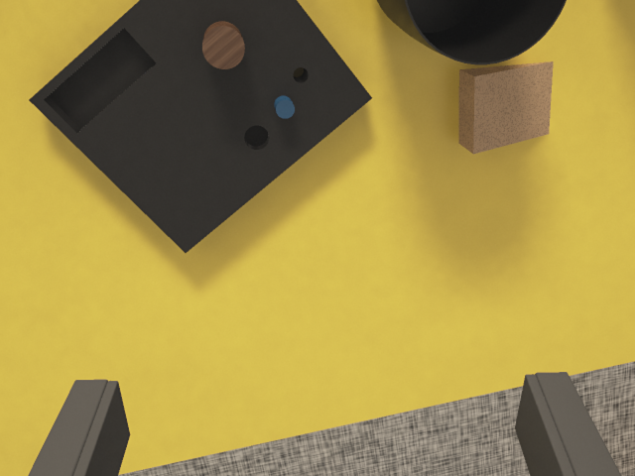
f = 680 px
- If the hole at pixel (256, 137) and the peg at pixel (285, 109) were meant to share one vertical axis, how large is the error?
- ~2.5cm
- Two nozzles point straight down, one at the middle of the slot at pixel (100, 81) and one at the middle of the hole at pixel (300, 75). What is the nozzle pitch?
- ~11.3cm
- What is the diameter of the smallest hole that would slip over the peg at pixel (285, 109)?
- ~1.1cm
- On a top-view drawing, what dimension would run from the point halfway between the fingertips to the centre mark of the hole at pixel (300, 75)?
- ~3.2cm
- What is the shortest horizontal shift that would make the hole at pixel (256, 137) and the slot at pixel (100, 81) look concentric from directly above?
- ~9.3cm
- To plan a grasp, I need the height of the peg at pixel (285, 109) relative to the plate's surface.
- ~1.4cm
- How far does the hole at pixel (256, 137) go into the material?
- ~0.9cm
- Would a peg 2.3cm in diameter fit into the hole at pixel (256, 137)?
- no
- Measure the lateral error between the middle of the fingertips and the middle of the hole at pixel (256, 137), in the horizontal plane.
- ~2.9cm
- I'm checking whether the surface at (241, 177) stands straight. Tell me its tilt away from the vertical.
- ~90 deg
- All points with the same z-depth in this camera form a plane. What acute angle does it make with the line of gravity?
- ~67 deg
